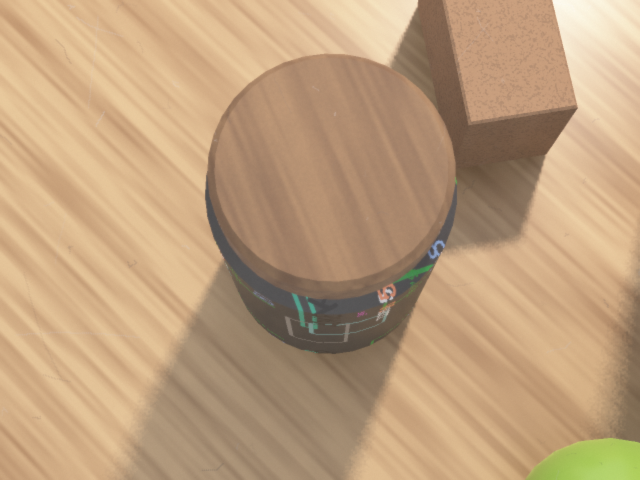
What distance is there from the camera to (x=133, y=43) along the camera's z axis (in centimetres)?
36.7

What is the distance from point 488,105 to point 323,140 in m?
0.084

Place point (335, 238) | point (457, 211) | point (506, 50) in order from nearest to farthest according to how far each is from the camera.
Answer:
point (335, 238) < point (506, 50) < point (457, 211)

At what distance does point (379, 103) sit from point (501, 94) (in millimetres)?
77

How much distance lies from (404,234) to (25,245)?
6.44 inches

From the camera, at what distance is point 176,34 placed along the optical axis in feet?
1.207

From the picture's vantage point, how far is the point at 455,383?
338mm

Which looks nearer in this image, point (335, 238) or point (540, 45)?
point (335, 238)

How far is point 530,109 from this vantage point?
310 mm

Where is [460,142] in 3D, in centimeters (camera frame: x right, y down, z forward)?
(4.5, -3.2, 32.8)

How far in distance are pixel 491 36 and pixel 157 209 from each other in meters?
0.127

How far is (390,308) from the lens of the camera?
0.273 metres

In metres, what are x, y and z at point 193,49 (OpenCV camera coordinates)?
(-0.046, -0.069, 0.366)

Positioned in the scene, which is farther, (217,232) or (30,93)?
(30,93)

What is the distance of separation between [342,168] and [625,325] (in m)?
0.146

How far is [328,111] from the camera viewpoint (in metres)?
0.248

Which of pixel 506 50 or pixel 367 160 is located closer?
pixel 367 160

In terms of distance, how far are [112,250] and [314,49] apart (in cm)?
10.2

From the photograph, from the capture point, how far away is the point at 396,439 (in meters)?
0.334

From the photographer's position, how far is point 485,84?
31.2 cm

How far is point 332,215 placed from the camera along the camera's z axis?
0.241m

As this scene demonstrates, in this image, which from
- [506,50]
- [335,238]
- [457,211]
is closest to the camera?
[335,238]

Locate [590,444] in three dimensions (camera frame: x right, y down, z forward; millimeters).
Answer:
(79, 60, 297)
